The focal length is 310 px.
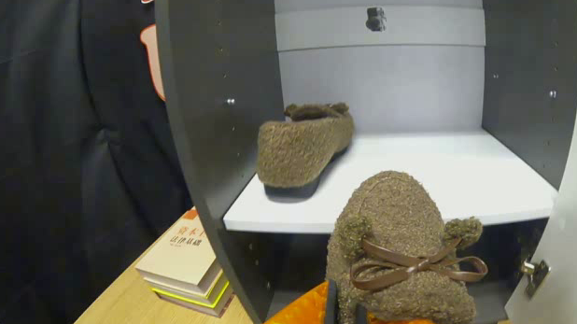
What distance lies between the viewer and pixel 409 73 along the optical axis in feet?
1.43

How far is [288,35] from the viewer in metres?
0.45

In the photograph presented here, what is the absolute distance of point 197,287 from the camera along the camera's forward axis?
1.409ft

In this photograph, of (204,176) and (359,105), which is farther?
(359,105)

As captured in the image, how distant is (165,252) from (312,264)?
0.28 m

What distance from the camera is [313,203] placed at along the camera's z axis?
276mm

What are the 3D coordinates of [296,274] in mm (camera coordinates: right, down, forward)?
(6, 182, 409)

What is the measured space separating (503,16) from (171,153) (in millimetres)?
915

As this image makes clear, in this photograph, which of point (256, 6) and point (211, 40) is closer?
point (211, 40)

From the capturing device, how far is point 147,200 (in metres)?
0.96

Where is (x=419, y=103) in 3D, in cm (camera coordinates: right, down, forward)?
(20.9, -11.0, 45.3)

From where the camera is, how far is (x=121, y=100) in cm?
85.3

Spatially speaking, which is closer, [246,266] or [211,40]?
[211,40]

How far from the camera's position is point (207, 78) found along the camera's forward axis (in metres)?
0.27

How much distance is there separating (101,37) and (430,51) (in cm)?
94.6

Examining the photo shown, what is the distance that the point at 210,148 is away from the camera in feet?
0.89

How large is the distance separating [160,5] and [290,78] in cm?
30.7

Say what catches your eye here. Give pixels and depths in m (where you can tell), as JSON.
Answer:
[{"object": "fuzzy brown shoe", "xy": [402, 230]}, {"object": "open grey shoe cabinet", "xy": [208, 90], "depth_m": 0.268}]
